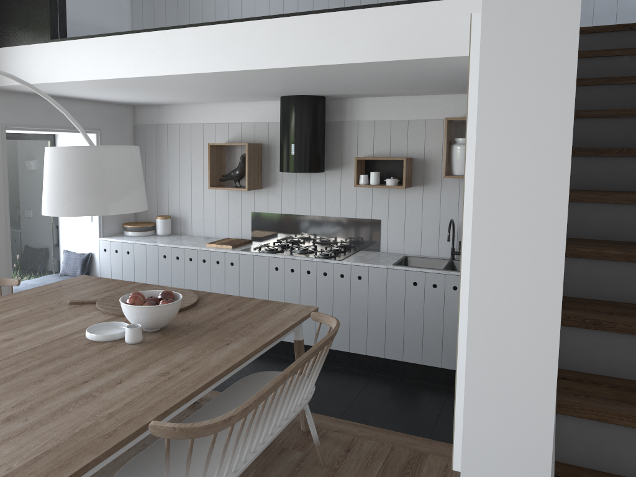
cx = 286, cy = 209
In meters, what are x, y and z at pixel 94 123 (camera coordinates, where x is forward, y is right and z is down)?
(5.57, -1.95, -0.87)

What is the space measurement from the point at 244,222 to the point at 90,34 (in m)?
2.40

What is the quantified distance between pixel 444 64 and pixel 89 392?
2.42 metres

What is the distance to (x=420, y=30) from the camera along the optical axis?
2.86 meters

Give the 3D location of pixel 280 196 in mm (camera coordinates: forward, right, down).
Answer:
(5412, -59, -123)

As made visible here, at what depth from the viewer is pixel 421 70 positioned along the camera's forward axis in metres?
3.28

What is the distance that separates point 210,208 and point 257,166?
2.50 feet

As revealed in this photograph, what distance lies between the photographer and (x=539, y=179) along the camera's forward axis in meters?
1.08

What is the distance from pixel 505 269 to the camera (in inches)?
44.0

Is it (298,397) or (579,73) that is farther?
(579,73)

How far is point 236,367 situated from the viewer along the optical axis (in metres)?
2.39

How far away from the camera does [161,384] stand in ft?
7.10

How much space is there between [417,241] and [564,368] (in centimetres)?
303

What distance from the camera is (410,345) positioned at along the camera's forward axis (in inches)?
173

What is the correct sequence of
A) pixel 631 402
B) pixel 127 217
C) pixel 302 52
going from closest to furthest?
pixel 631 402 < pixel 302 52 < pixel 127 217

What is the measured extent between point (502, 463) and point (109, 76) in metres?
3.42

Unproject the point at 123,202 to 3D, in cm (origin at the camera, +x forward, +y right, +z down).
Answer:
(232, -69, -3)

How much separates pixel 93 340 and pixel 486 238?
82.5 inches

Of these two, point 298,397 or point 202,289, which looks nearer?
point 298,397

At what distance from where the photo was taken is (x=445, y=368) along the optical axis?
4302mm

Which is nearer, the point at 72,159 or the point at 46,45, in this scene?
the point at 72,159

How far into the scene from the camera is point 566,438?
163 cm

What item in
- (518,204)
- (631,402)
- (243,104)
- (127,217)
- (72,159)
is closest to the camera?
(518,204)
